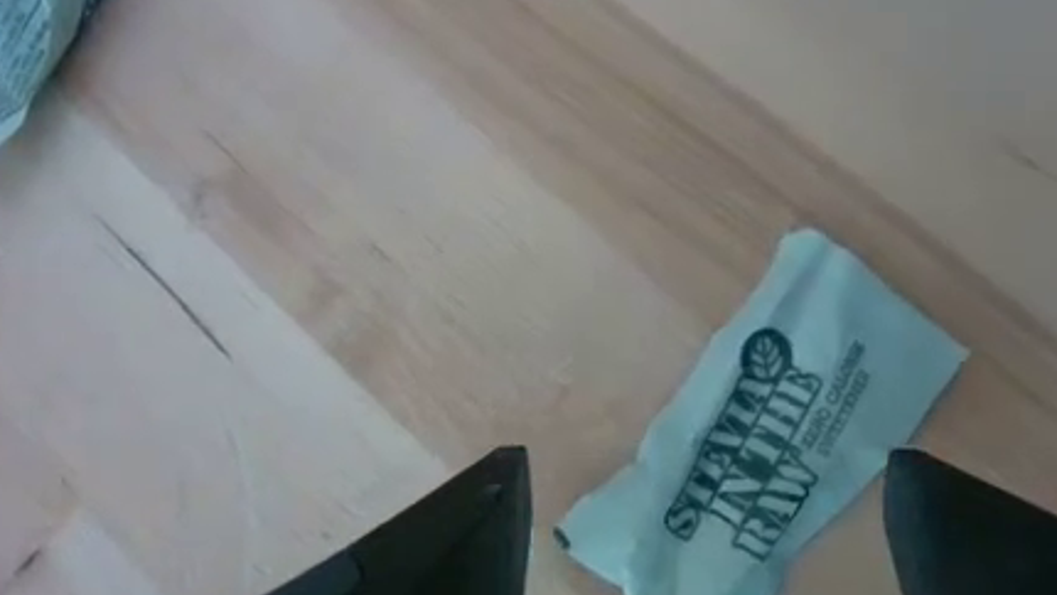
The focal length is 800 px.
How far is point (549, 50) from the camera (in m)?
0.132
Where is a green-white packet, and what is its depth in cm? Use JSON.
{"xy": [824, 370], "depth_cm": 11.9}
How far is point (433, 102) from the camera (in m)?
0.133
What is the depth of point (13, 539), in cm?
13.0
